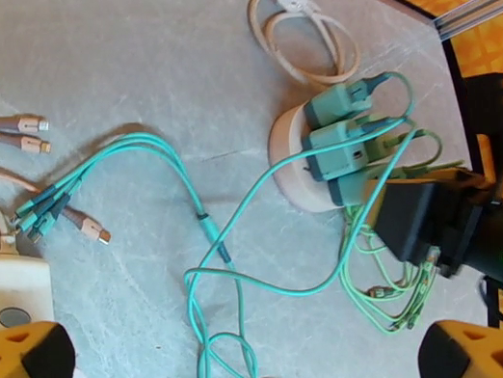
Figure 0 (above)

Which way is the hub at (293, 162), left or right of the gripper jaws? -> Right.
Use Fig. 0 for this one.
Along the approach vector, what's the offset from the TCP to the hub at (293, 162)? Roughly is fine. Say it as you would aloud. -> Nine inches.
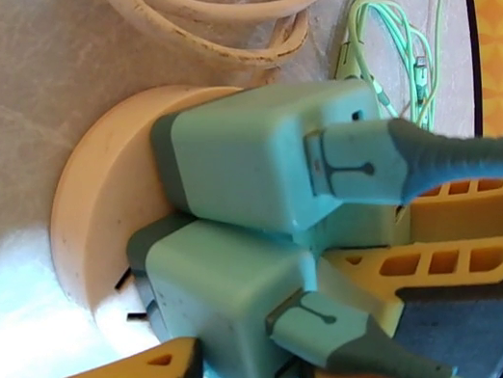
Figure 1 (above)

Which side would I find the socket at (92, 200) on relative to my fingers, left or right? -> Left.
